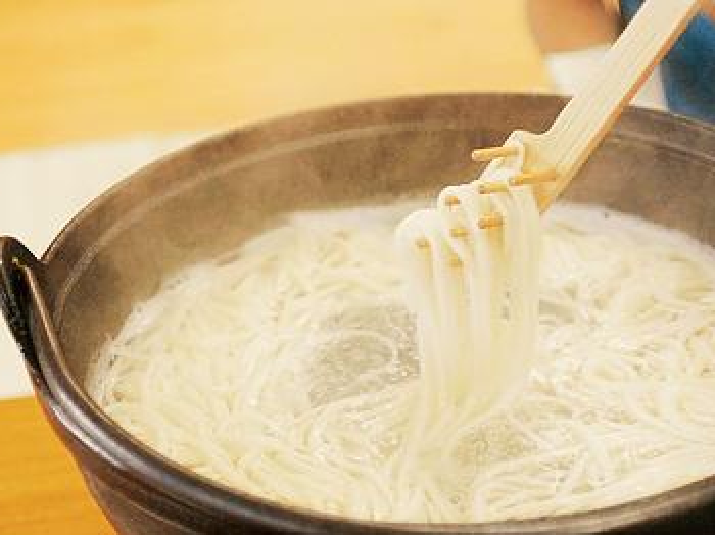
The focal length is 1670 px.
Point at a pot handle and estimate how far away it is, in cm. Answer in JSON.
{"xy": [17, 293], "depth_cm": 62.6}
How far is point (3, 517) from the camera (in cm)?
77.9
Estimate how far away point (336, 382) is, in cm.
77.3
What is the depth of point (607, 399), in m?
0.759
